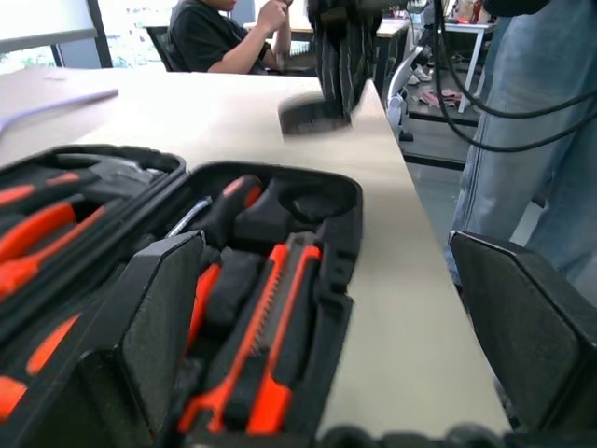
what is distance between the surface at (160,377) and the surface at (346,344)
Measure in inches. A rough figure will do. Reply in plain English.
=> My estimate is 5 inches.
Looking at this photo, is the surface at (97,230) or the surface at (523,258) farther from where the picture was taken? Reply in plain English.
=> The surface at (97,230) is farther.
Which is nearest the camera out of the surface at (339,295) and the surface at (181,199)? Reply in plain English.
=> The surface at (339,295) is nearer the lens.
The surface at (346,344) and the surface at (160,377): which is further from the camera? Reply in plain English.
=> The surface at (346,344) sits farther back.
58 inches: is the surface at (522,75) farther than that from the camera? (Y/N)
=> N.
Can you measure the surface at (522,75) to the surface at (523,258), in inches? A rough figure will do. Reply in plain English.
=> It comes to 29 inches.
